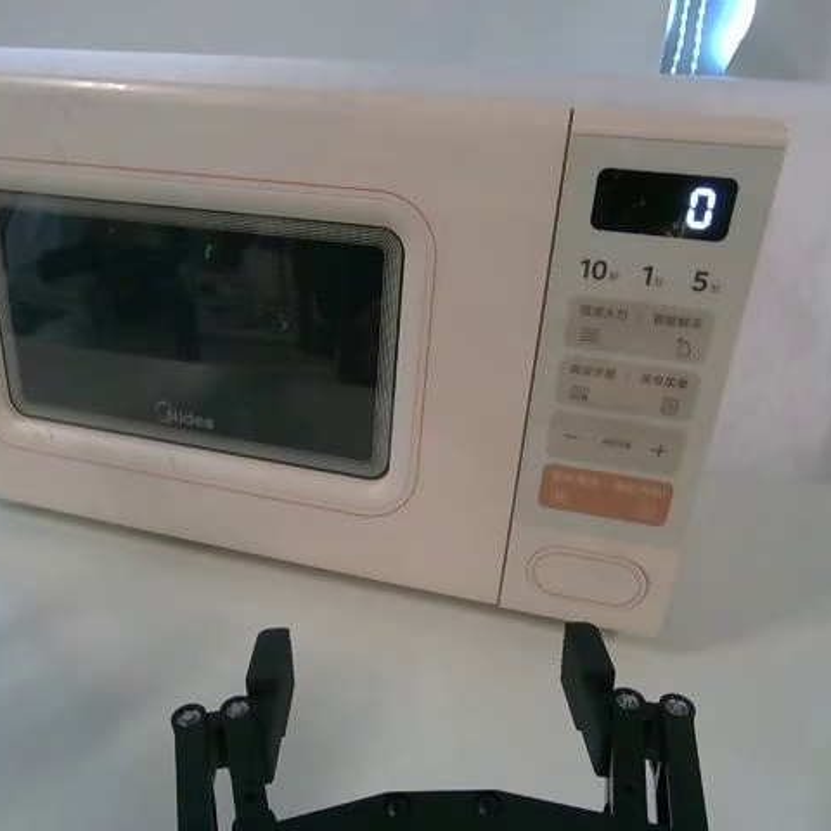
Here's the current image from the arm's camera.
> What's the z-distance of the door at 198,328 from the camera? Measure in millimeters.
335 millimeters
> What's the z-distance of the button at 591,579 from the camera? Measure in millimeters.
330 millimeters
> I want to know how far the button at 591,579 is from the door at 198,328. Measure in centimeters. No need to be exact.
23 centimeters
